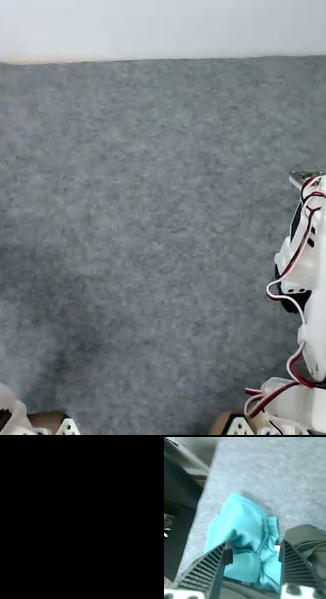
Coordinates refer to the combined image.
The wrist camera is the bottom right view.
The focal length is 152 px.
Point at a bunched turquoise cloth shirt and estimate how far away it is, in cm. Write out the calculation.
Position in the image: (242, 534)
Opposite edges: (236, 580), (262, 508)
Span in pixels = sqrt((262 - 236)**2 + (580 - 508)**2) = 77 px
Real span ~ 12.6 cm
Depth = focal length * real span / span in pixels = 152 * 12.6 / 77 = 24.9 cm
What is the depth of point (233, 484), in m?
0.35
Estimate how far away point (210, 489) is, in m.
0.39
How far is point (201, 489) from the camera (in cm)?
62.7
